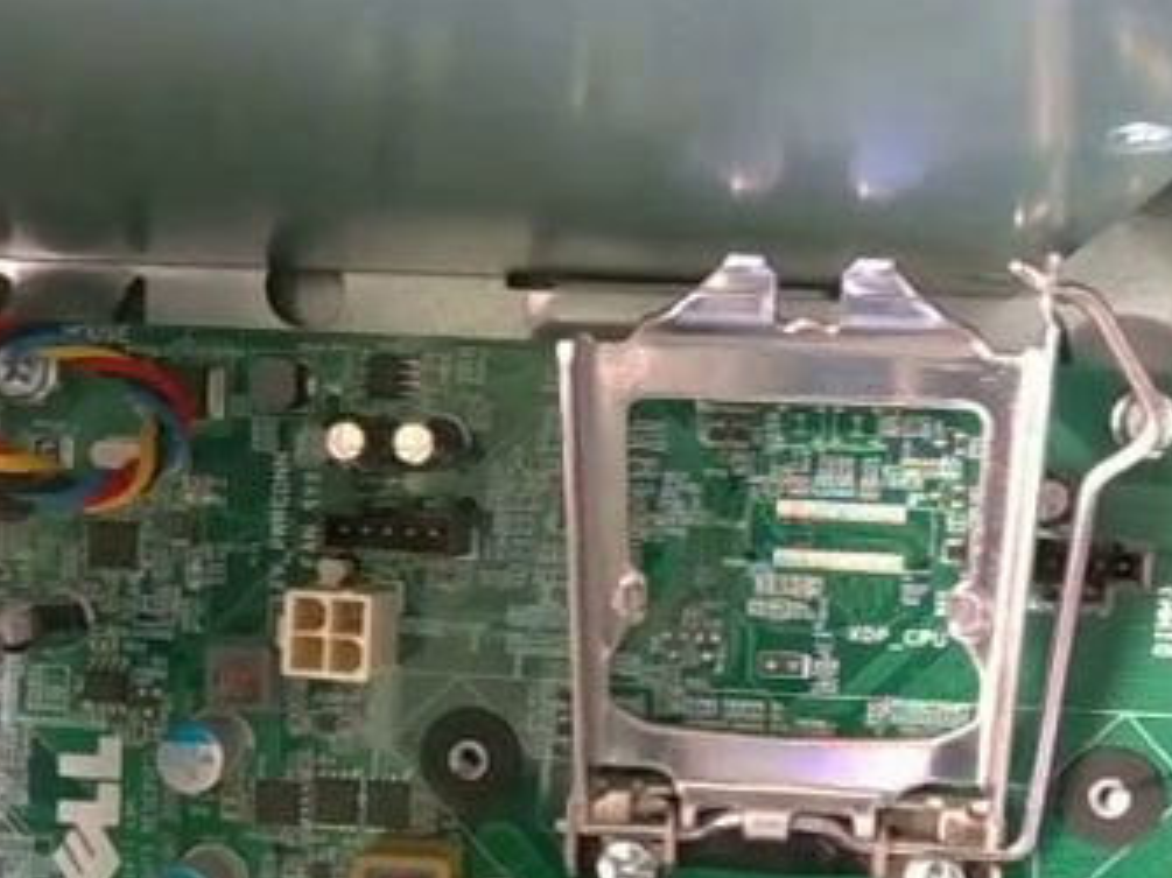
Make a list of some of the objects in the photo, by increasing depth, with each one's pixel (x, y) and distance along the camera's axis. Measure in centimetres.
cylindrical capacitor: [432, 442], 15.0 cm
cylindrical capacitor: [197, 757], 15.6 cm
metal CPU socket bracket: [645, 788], 15.8 cm

